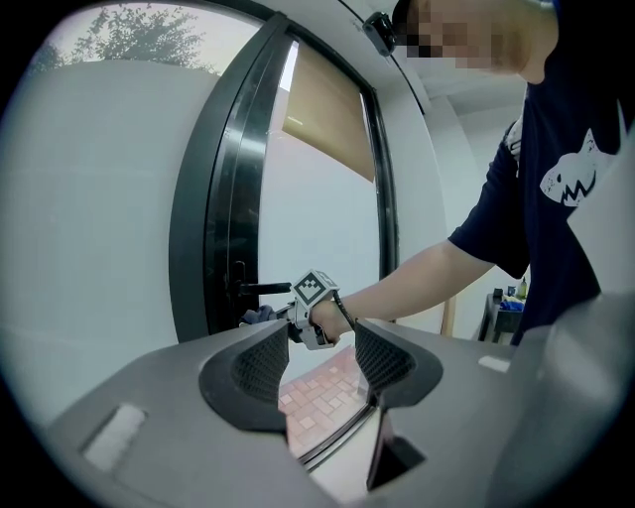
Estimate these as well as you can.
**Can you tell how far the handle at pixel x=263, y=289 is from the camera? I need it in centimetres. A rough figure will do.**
Roughly 31cm from the viewpoint.

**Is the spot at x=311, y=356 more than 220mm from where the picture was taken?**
yes

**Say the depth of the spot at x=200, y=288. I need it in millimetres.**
Around 231mm.

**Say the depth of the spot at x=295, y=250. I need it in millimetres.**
Looks like 443mm.

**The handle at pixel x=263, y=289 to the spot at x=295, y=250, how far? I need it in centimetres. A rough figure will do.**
~16cm

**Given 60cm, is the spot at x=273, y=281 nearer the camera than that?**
yes

